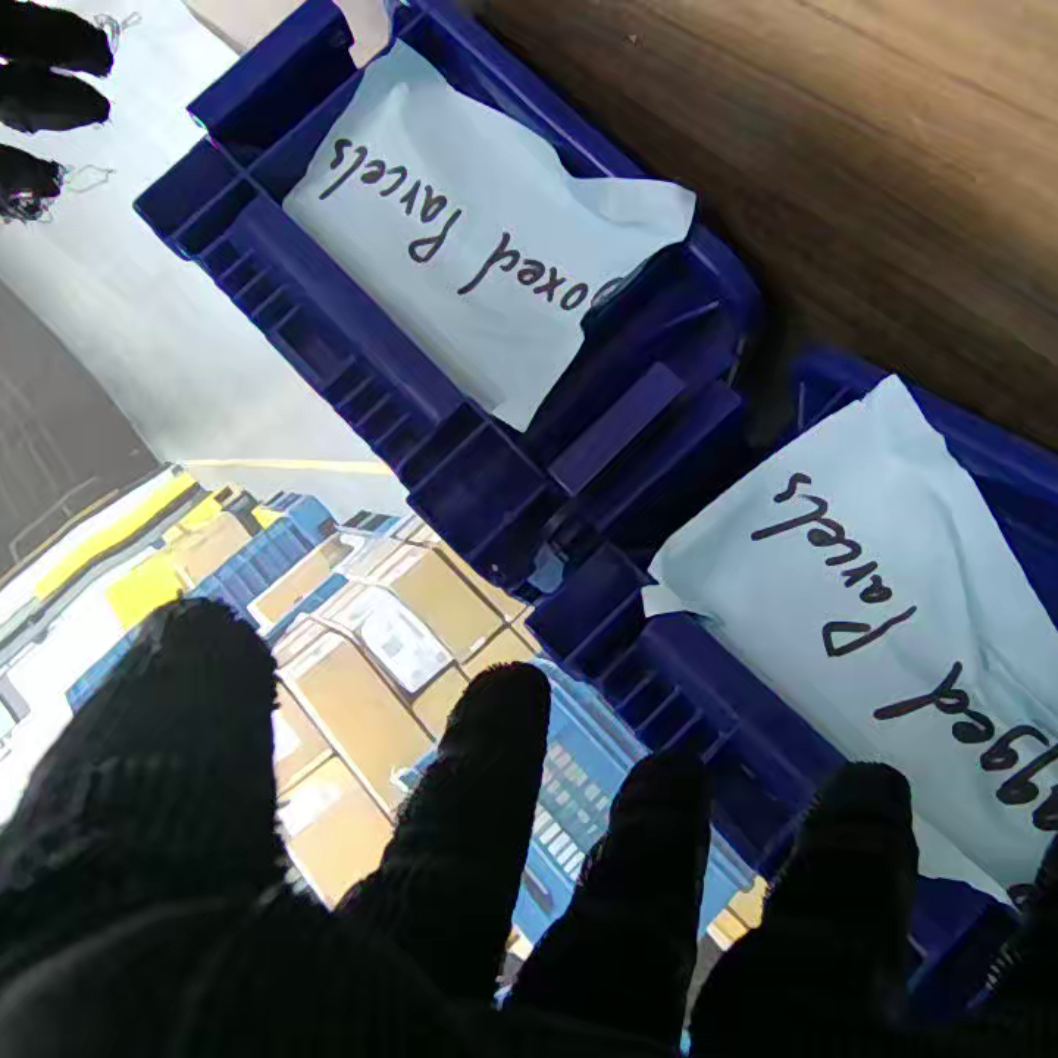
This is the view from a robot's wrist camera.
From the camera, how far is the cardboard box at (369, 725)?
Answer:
21.4 in or so.
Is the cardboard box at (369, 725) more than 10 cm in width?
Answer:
No.
